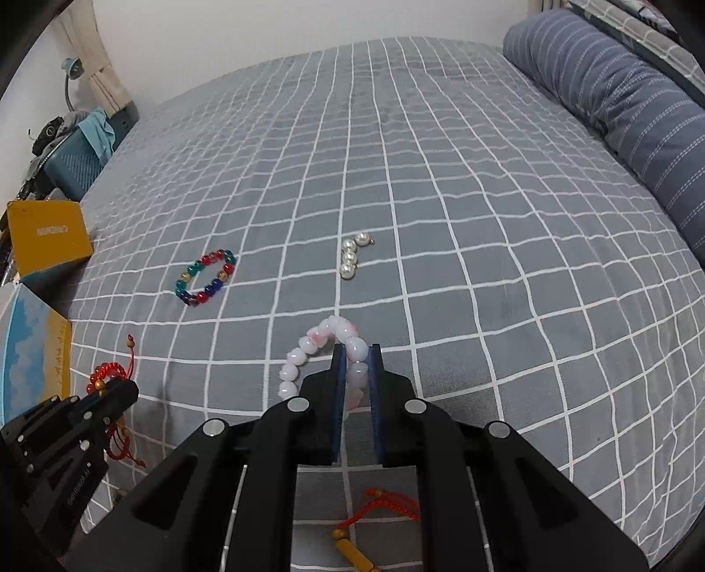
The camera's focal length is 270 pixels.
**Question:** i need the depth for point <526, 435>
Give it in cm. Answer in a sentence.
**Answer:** The depth at point <526, 435> is 12.5 centimetres.

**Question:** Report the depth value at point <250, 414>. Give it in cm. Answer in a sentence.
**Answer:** The estimated depth of point <250, 414> from the camera is 15.4 centimetres.

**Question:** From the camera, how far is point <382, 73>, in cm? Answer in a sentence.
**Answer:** By my estimate, point <382, 73> is 52.8 centimetres from the camera.

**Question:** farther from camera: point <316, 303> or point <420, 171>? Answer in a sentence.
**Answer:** Of the two, point <316, 303> and point <420, 171>, the farther is point <420, 171>.

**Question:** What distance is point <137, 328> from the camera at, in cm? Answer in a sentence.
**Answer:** Relative to the camera, point <137, 328> sits at a depth of 20.6 centimetres.

